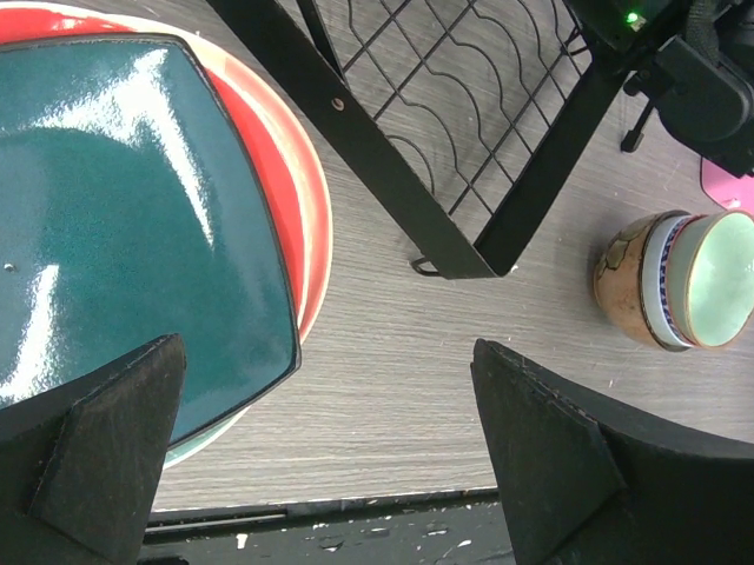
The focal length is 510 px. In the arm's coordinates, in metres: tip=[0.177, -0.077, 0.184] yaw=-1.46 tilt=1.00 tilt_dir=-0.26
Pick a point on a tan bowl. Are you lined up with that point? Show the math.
Tan bowl: pixel (617, 265)
Going straight down, the gripper lands at: (216, 327)
Offset right in the picture: about 0.374 m
Offset up in the picture: about 0.044 m
Picture right, in the arm's axes = (cos(yaw), sin(yaw)) = (cos(-1.46), sin(-1.46)) = (0.111, -0.994)
Picture up, in the arm's axes = (-sin(yaw), cos(yaw)) = (0.994, 0.111)
Move = offset right * picture right + offset up * picture up = 0.374 * (0.111, -0.994) + 0.044 * (0.994, 0.111) = (0.085, -0.367) m
Goal = tip + move = (0.177, -0.077) + (0.085, -0.367) = (0.262, -0.444) m
Length of the move = sqrt(0.085^2 + (-0.367)^2) = 0.377 m
Lined up (within 0.02 m)? 0.377 >= 0.02, so no
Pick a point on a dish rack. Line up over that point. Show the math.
Dish rack: pixel (451, 93)
Going straight down, the gripper lands at: (216, 327)
Offset right in the picture: about 0.208 m
Offset up in the picture: about 0.177 m
Picture right, in the arm's axes = (cos(yaw), sin(yaw)) = (cos(-1.46), sin(-1.46)) = (0.111, -0.994)
Picture up, in the arm's axes = (-sin(yaw), cos(yaw)) = (0.994, 0.111)
Move = offset right * picture right + offset up * picture up = 0.208 * (0.111, -0.994) + 0.177 * (0.994, 0.111) = (0.199, -0.187) m
Goal = tip + move = (0.177, -0.077) + (0.199, -0.187) = (0.376, -0.264) m
Length of the move = sqrt(0.199^2 + (-0.187)^2) = 0.273 m
Lined up before the move (within 0.02 m)? 0.273 >= 0.02, so no
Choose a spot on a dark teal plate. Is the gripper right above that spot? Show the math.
Dark teal plate: pixel (55, 236)
Going straight down, the gripper lands at: (216, 327)
Offset right in the picture: about -0.068 m
Offset up in the picture: about 0.040 m
Picture right, in the arm's axes = (cos(yaw), sin(yaw)) = (cos(-1.46), sin(-1.46)) = (0.111, -0.994)
Picture up, in the arm's axes = (-sin(yaw), cos(yaw)) = (0.994, 0.111)
Move = offset right * picture right + offset up * picture up = -0.068 * (0.111, -0.994) + 0.040 * (0.994, 0.111) = (0.032, 0.072) m
Goal = tip + move = (0.177, -0.077) + (0.032, 0.072) = (0.209, -0.005) m
Length of the move = sqrt(0.032^2 + 0.072^2) = 0.079 m
Lined up (within 0.02 m)? 0.079 >= 0.02, so no
